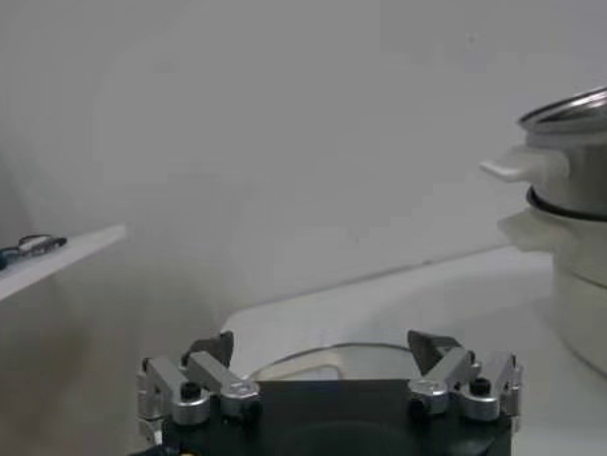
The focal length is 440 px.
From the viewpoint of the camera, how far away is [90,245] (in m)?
0.570

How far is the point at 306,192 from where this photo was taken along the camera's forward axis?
714 millimetres

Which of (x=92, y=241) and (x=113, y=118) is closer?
(x=92, y=241)

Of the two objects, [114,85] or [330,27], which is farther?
[114,85]

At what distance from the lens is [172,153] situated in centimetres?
72.2

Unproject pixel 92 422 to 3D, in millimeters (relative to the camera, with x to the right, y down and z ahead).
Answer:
(-428, 392, 865)

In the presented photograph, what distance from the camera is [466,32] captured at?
2.082 ft

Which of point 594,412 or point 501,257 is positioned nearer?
point 594,412

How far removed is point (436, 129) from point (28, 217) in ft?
2.357

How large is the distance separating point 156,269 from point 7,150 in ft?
1.077

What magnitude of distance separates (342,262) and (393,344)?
9.56 inches

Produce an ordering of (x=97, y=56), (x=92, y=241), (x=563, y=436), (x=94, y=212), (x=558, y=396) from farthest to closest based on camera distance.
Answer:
(x=94, y=212), (x=97, y=56), (x=92, y=241), (x=558, y=396), (x=563, y=436)

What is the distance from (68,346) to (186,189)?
1.319 ft

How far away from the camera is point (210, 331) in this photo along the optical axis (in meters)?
0.792

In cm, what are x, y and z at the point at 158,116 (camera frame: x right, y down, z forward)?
(-23.6, -18.1, 70.9)

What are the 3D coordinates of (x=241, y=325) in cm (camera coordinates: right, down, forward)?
(-10.0, 15.5, 69.2)

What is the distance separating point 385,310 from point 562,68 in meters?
0.431

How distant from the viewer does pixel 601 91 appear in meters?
0.458

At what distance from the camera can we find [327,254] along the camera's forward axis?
73.6 cm

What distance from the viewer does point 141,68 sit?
0.694 metres

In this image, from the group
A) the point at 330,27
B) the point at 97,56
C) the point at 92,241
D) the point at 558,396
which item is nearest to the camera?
the point at 558,396

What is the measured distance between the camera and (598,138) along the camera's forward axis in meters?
0.288

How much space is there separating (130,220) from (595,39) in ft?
2.520
